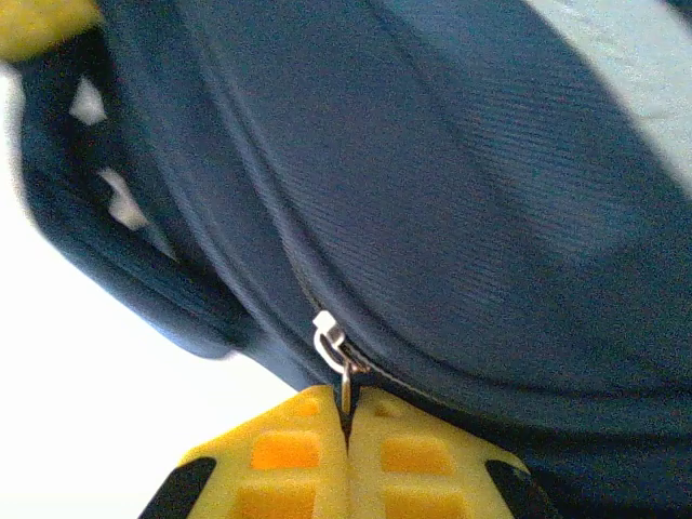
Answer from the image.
Pixel (x=573, y=479) appears at a camera distance of 7 centimeters.
The z-distance from the camera to pixel (x=330, y=102) is 7 centimeters.
Taking depth into account, pixel (x=330, y=102) and pixel (x=517, y=171) are 3 centimeters apart.
A straight line from pixel (x=393, y=356) to pixel (x=341, y=251) would be 2 centimeters long.
Pixel (x=393, y=356) has a depth from the camera of 7 centimeters.
The distance from the camera to pixel (x=517, y=171) is 6 centimeters.
